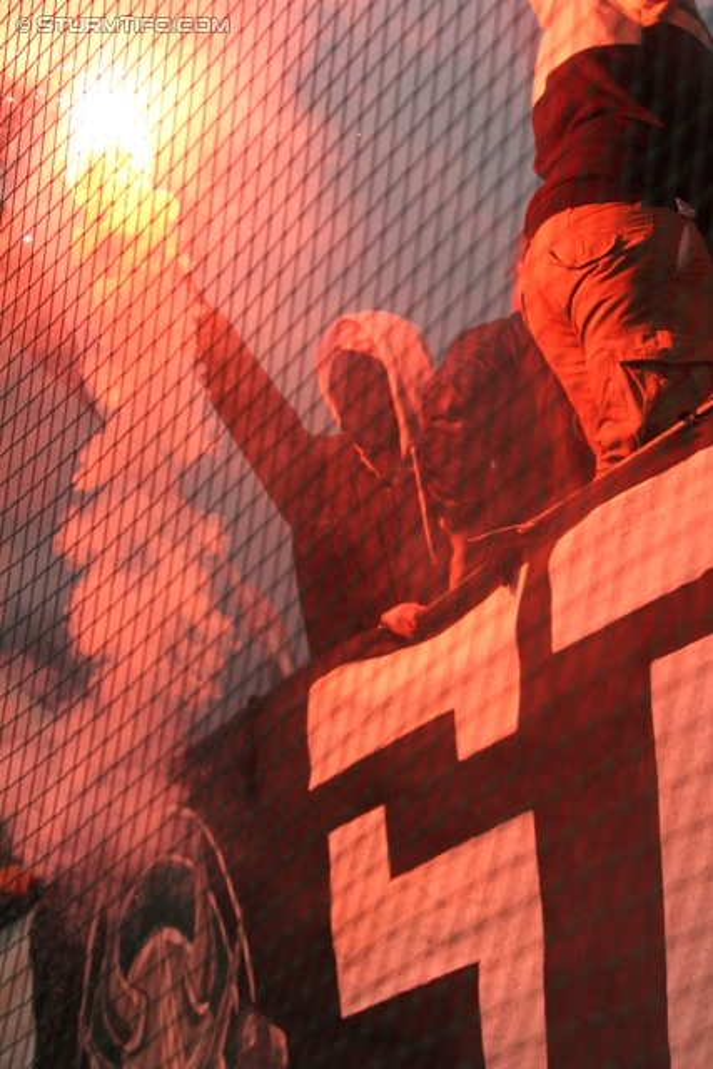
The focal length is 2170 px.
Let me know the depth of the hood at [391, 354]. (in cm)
491.9

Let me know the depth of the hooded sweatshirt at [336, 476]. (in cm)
495.0

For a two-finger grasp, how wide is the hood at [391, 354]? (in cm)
27.1

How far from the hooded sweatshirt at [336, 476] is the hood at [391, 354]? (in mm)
304

